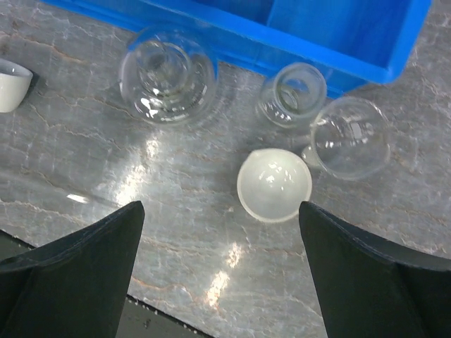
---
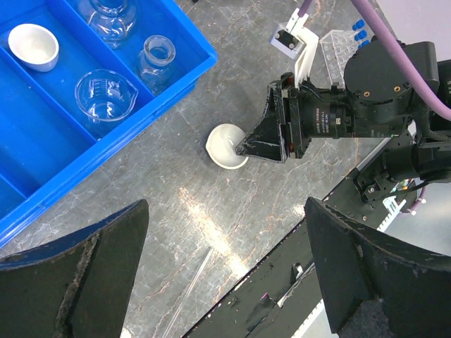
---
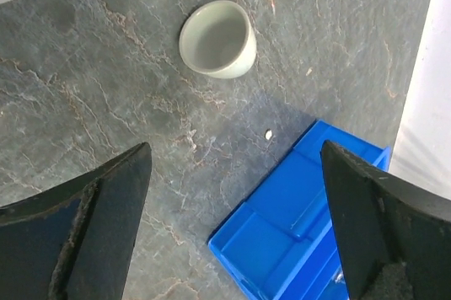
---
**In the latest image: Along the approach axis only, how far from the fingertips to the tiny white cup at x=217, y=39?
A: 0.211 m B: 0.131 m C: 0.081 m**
C: 0.081 m

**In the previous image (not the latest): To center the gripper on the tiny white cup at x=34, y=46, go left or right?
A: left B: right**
A: left

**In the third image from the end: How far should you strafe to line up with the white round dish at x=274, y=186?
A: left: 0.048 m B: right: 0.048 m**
B: right: 0.048 m

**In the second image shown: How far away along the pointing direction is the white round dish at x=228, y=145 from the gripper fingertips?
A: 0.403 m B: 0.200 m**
B: 0.200 m

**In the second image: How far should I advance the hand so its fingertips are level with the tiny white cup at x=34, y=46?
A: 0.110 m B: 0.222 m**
B: 0.222 m

